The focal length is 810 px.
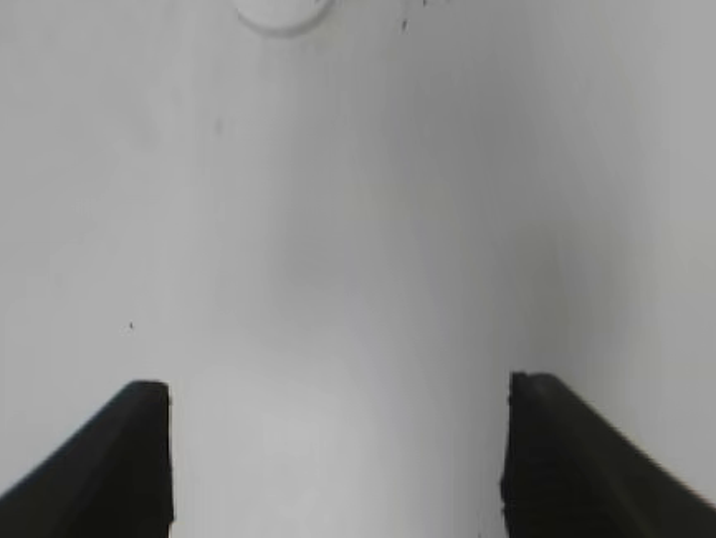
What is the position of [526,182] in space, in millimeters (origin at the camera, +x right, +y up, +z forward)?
(59, 30, 283)

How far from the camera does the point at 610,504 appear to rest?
0.084 metres

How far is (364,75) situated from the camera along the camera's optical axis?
284mm

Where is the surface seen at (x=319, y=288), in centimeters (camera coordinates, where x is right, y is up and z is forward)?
(-1.3, -0.7, 28.5)

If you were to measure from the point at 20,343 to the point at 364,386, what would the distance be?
0.404 feet

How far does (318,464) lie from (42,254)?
0.123m

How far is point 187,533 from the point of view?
289 mm

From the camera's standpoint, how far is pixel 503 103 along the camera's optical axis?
0.928 ft

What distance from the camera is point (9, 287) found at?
28.8 cm

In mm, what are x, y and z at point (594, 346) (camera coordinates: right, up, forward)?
(82, -27, 284)

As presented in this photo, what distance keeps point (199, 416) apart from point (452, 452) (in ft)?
0.296

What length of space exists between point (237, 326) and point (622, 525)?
0.217m

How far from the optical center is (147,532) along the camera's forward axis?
0.353ft

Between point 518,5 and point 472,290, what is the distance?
10.0 centimetres

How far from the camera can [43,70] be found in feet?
0.942

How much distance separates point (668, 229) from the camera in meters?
0.282

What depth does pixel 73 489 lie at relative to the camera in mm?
87

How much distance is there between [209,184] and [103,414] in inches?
7.42
